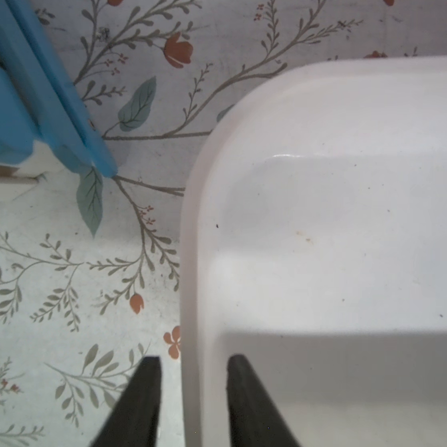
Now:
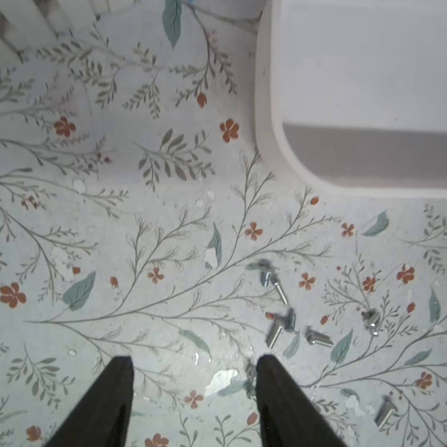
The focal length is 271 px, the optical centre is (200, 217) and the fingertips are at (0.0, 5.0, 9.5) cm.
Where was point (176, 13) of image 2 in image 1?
[96, 189]
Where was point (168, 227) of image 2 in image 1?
out of view
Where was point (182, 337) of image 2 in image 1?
out of view
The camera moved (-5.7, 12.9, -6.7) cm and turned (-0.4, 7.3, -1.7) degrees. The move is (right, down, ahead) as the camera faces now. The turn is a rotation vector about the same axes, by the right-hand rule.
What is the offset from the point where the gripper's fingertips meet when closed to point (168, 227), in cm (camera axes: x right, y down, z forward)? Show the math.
Match in image 1: out of view, so can't triangulate
Depth ≈ 21.6 cm
Right of the camera = (x − centre x) × depth ÷ focal length = (168 − 200) × 21.6 ÷ 271 = -2.6 cm
Down from the camera = (y − centre y) × depth ÷ focal length = (227 − 217) × 21.6 ÷ 271 = 0.8 cm
From the fingertips = (right, down, depth) − fingertips = (-2.6, 0.8, 21.6) − (0.0, 5.0, 9.5) = (-2.6, -4.2, 12.1) cm
Between the fingers? no
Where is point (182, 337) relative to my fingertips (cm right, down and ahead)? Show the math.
Match in image 1: out of view, so can't triangulate
Depth ≈ 22.0 cm
Right of the camera ≈ -1.5 cm
Down from the camera ≈ 9.1 cm
From the fingertips = (right, down, depth) − fingertips = (-1.5, 9.1, 22.0) − (0.0, 5.0, 9.5) = (-1.5, 4.1, 12.5) cm
Between the fingers? no
